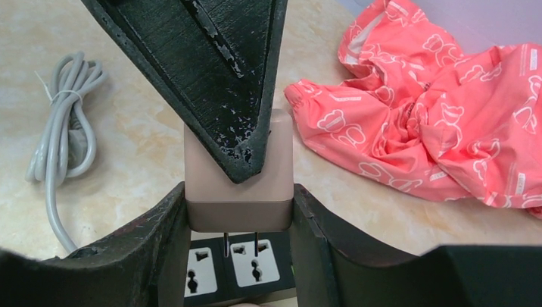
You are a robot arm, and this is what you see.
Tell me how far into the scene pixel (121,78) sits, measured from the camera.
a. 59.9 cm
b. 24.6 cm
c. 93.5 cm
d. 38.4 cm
d
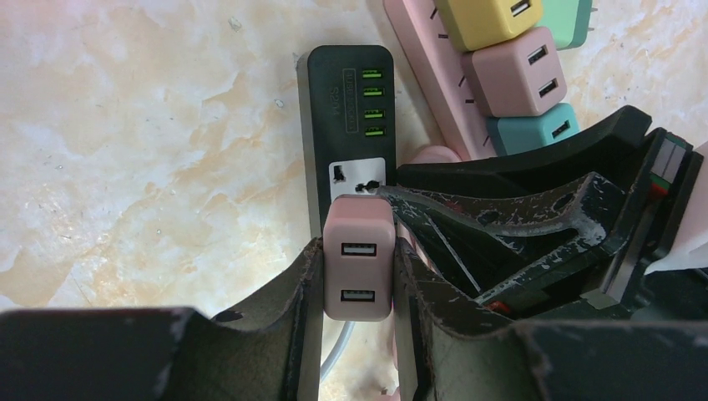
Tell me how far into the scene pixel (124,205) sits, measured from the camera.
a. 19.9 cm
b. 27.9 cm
a
